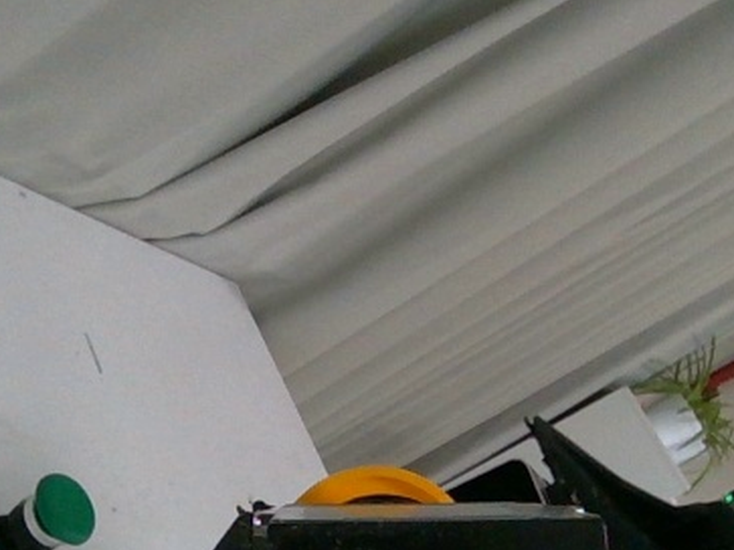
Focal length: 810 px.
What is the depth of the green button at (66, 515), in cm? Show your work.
Real size: about 3.7 cm
Opposite edges: (47, 476), (80, 543)
Size in the image = sqrt((80 - 47)^2 + (543 - 476)^2) = 75 px
Depth = focal length * real size / size in the image = 810 * 3.7 / 75 = 40.0 cm
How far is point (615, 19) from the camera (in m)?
0.74
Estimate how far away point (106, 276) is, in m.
0.75
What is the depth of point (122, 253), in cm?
80.4
